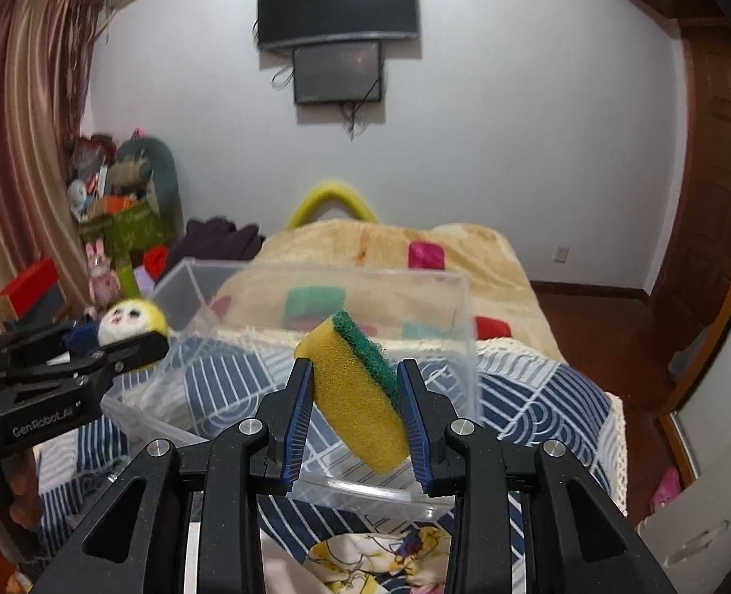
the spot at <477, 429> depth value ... 0.074 metres
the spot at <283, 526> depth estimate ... 0.145 metres
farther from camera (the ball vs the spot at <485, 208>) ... the spot at <485, 208>
